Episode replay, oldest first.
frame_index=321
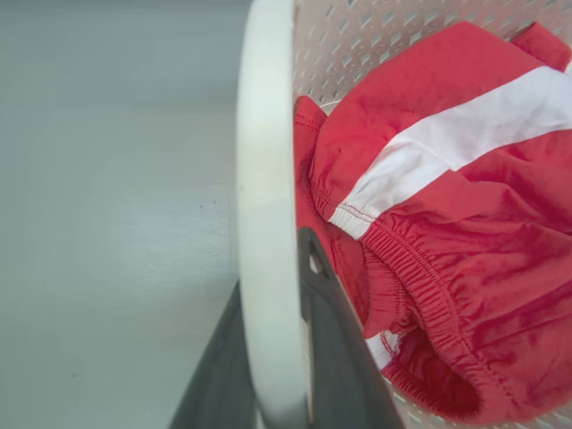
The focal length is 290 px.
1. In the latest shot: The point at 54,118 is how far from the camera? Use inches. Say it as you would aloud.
eight inches
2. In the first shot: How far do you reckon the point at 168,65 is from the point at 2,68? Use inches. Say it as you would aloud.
five inches
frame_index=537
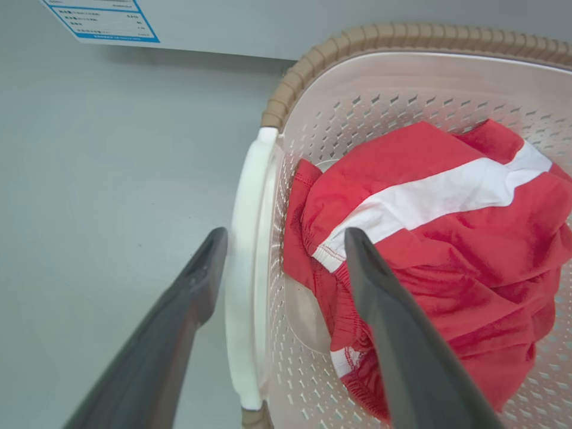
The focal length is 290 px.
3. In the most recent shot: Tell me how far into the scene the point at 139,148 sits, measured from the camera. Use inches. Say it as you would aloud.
ten inches
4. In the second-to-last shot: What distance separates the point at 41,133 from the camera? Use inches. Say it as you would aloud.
eight inches
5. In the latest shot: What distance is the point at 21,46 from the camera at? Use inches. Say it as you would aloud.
ten inches
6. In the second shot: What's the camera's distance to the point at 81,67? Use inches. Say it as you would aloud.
ten inches
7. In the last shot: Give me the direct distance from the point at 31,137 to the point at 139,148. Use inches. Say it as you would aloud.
four inches
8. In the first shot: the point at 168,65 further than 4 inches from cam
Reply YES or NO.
YES
